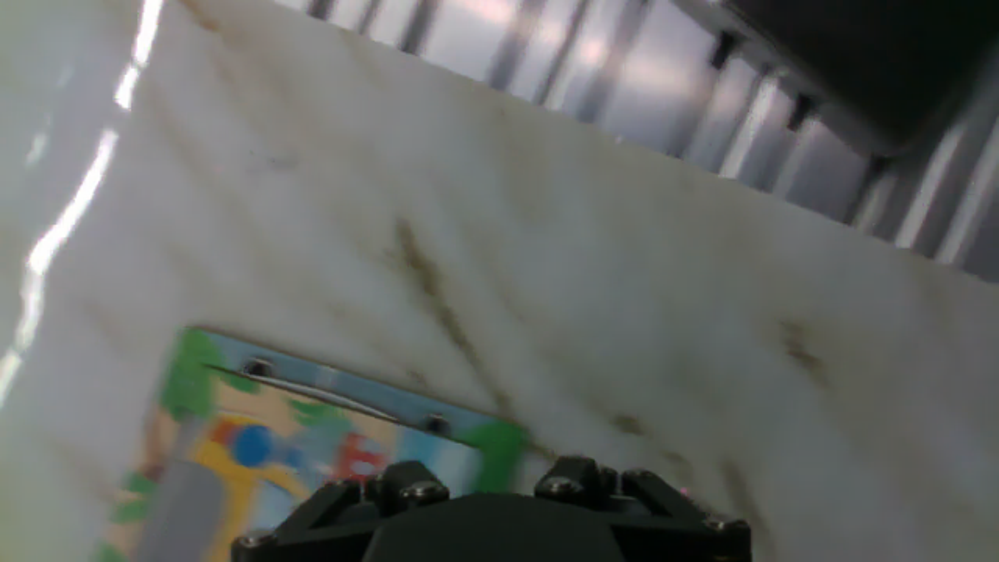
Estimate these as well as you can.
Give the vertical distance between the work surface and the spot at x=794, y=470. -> 0.0 cm.
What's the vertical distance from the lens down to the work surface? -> 28.7 cm.
